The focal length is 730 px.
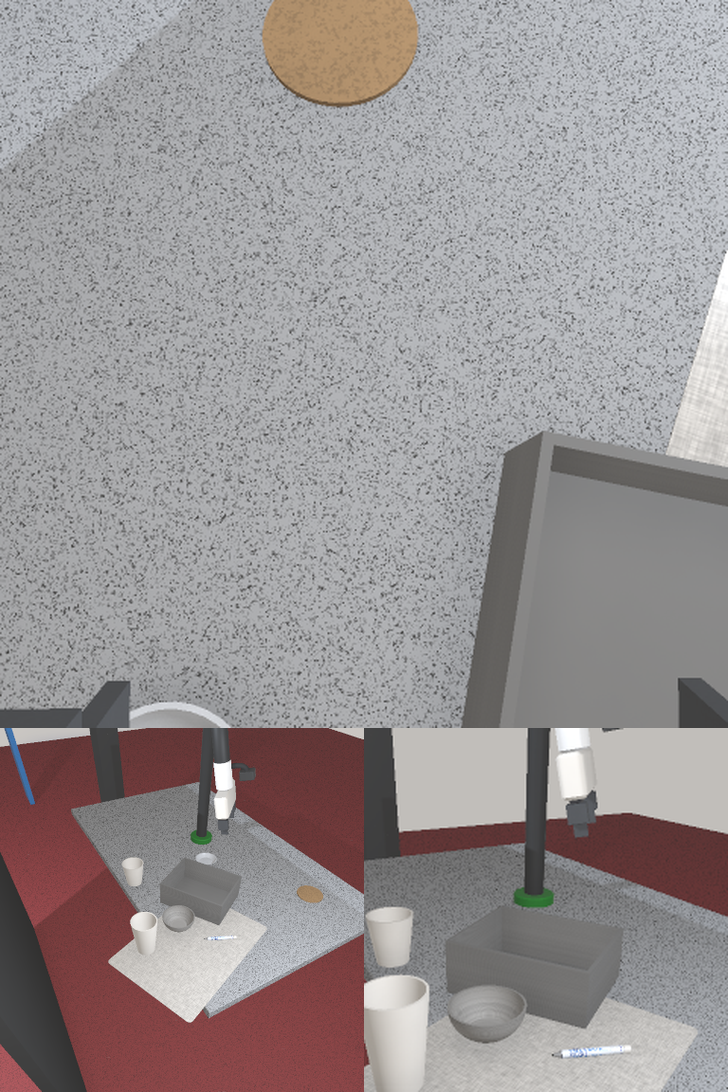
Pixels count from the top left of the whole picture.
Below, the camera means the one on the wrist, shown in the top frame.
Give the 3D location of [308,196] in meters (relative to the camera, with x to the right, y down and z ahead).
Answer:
(-0.030, -0.090, 0.391)

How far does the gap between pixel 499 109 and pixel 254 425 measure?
0.712 ft

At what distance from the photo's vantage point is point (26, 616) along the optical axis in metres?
0.344

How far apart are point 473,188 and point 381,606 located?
0.219m

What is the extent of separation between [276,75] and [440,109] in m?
0.093

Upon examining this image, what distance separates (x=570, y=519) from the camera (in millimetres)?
349

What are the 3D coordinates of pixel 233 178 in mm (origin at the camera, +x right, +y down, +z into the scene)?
(-71, -100, 394)

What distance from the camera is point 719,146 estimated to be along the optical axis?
0.397 meters

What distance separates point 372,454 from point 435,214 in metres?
0.131

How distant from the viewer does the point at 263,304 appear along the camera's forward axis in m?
0.378

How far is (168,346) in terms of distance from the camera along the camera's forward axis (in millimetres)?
373

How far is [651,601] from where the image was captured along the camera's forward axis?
341 millimetres

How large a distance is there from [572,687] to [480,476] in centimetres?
10.2

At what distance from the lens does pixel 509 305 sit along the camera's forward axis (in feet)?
1.237

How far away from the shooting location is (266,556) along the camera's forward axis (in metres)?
0.350

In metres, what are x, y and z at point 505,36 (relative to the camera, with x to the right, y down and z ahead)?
(0.080, -0.185, 0.413)

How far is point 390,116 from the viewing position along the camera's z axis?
402 mm
